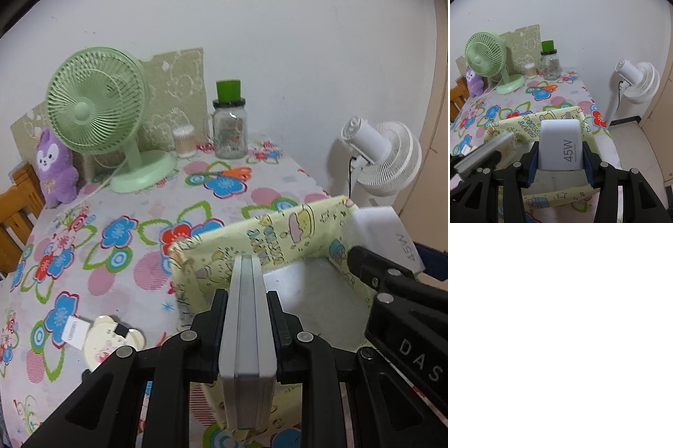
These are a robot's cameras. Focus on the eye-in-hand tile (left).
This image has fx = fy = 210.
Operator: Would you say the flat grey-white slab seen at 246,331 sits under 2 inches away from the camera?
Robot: No.
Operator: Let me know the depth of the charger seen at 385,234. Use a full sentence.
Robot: The photo places the charger seen at 385,234 at a depth of 4.3 inches.
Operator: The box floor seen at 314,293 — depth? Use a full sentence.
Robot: The camera sees the box floor seen at 314,293 at a depth of 8.8 inches.
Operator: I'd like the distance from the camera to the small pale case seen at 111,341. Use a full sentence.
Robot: The small pale case seen at 111,341 has a depth from the camera of 7.5 inches.
